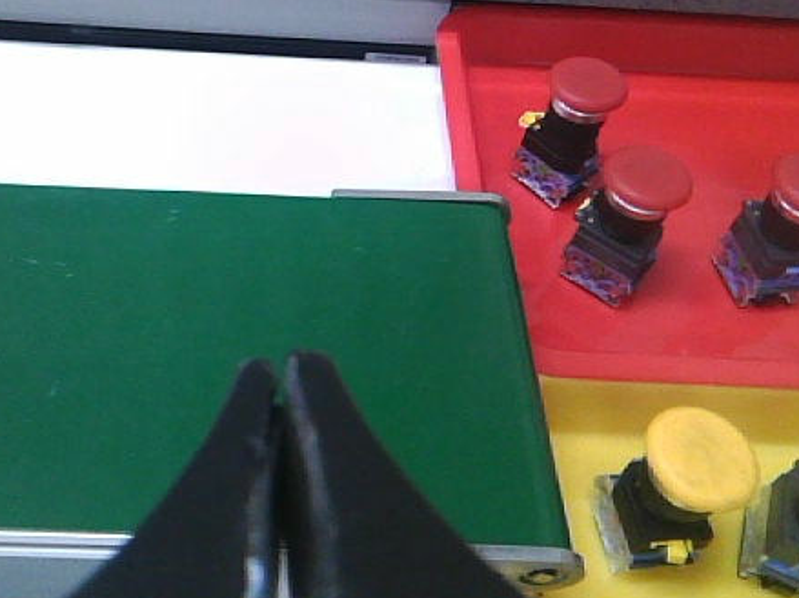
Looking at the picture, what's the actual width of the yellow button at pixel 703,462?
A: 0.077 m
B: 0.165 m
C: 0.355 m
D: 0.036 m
D
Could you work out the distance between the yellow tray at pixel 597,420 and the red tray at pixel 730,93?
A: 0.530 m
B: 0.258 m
B
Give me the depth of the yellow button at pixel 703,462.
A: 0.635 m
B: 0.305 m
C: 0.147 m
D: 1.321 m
B
